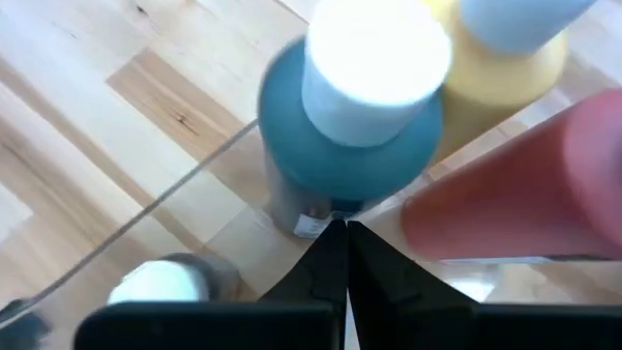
Estimate how far from the lens the point at (x=394, y=286) is.
(A) 4.1 cm (B) 6.5 cm (C) 2.6 cm (D) 10.2 cm
B
Who's closer to the camera, the blue squeeze bottle near (x=339, y=144) or the point at (x=13, y=137)?
(A) the blue squeeze bottle near (x=339, y=144) (B) the point at (x=13, y=137)
A
How far away does the point at (x=402, y=164) sit from the point where this was shot?
(A) 3.7 cm (B) 16.6 cm (C) 7.9 cm (D) 35.0 cm
C
Need depth of the point at (x=153, y=128) from the camera.
(A) 100.3 cm (B) 212.1 cm (C) 22.4 cm (D) 47.4 cm
C
Measure how far the blue squeeze bottle near (x=339, y=144) and the point at (x=153, y=128) are from each other.
(A) 5.4 cm (B) 10.1 cm (C) 18.8 cm (D) 2.9 cm
C
Depth-wise, the point at (x=99, y=115) or the point at (x=578, y=235): which comes first?
(A) the point at (x=99, y=115) (B) the point at (x=578, y=235)
B
Does the point at (x=3, y=97) lie beyond 50 cm of the camera?
(A) No (B) Yes
A
How far is the point at (x=3, y=97) from the point at (x=578, y=235)?
(A) 31.3 cm (B) 67.9 cm
A
